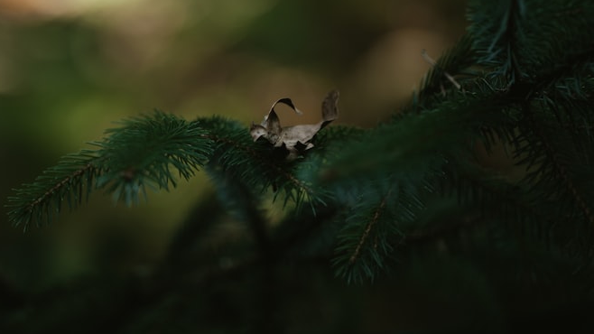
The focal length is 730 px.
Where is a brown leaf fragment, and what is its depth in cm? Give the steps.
Pixel: (294, 132)
Opposite edges: (255, 140), (338, 111)
Size in the image = sqrt((338 - 255)^2 + (140 - 111)^2) = 88 px
Actual size ≈ 4.2 cm
Depth = focal length * actual size / size in the image = 730 * 4.2 / 88 = 34.8 cm
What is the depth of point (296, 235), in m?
0.428
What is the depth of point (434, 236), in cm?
45.1
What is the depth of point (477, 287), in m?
0.488
